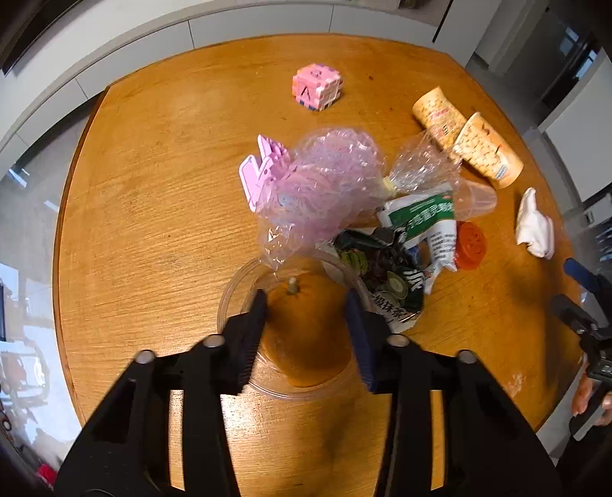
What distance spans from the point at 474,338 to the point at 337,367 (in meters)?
0.146

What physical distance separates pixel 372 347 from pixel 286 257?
59 millimetres

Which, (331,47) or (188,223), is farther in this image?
(331,47)

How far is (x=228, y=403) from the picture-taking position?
0.441ft

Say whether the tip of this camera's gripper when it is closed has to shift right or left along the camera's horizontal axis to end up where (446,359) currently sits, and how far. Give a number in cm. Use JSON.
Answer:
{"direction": "right", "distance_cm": 5.3}

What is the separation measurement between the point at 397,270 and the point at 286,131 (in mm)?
160

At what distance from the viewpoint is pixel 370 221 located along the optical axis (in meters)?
0.182

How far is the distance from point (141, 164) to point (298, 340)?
0.731ft

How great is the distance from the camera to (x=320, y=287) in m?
0.119

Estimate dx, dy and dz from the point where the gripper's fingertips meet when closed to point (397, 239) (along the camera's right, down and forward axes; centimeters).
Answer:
(5.9, -3.8, 1.8)

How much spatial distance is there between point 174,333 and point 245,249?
0.279 ft

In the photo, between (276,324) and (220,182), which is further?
(220,182)

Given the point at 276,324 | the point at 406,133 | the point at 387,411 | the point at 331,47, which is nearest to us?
the point at 276,324

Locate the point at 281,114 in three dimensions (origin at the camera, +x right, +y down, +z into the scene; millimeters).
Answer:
(-27, -134, 215)

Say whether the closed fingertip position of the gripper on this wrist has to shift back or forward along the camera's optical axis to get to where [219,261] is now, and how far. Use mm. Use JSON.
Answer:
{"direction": "forward", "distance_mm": 35}

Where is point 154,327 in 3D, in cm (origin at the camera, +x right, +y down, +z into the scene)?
(-11.8, 6.4, 14.6)

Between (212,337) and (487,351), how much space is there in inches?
9.04

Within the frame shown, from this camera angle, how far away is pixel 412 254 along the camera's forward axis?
0.527ft

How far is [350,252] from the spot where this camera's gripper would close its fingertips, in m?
0.042

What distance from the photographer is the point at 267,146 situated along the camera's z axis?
15.3 centimetres

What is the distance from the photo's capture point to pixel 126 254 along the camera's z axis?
16.0 cm

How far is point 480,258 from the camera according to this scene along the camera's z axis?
0.500 ft

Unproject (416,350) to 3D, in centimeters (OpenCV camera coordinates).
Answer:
(3.8, 3.7, 7.1)

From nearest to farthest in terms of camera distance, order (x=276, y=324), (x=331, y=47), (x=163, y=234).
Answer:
1. (x=276, y=324)
2. (x=163, y=234)
3. (x=331, y=47)

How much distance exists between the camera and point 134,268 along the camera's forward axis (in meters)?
0.157

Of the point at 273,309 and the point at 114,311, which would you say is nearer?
the point at 273,309

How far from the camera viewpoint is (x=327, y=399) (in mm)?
141
